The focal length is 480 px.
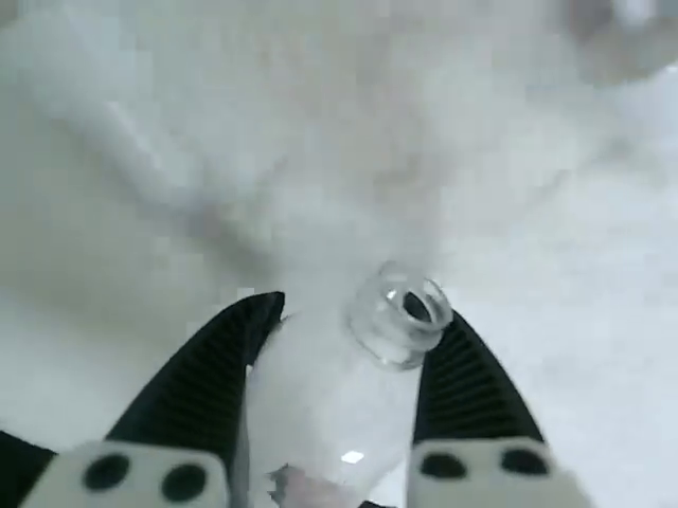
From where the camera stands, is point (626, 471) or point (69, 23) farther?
point (626, 471)

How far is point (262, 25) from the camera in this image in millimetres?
94

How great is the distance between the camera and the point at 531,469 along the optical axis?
75 mm

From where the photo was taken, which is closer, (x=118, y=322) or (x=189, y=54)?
(x=189, y=54)

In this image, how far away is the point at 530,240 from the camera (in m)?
0.118

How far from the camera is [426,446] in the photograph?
0.266 ft

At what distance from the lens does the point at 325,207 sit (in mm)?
116

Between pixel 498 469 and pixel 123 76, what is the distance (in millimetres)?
103

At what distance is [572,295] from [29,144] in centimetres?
13.8

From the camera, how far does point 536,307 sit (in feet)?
0.424

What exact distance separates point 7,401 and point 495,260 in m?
0.164

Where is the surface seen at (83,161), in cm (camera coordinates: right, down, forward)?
(-6.1, -2.1, 11.1)

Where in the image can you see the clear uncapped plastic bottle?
[341, 407]

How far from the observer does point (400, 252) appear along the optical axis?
0.122 metres

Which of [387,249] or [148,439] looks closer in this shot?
[148,439]

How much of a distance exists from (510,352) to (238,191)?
0.291ft

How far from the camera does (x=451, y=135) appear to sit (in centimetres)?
10.5

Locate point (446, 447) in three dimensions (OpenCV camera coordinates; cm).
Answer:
(1.6, 3.2, 8.0)
